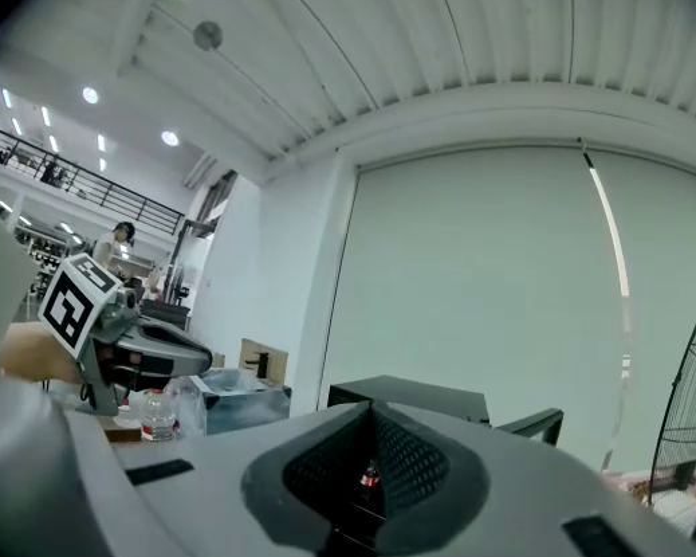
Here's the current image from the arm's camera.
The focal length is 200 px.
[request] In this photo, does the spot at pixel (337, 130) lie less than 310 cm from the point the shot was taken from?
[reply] Yes
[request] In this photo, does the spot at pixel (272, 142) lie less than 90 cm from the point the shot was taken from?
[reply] No
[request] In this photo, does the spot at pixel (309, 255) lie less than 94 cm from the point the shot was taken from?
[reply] No
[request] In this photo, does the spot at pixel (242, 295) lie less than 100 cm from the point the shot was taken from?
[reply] No
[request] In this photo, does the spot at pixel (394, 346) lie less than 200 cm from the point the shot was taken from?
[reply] Yes
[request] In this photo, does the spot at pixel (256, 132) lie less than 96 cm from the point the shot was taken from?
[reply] No
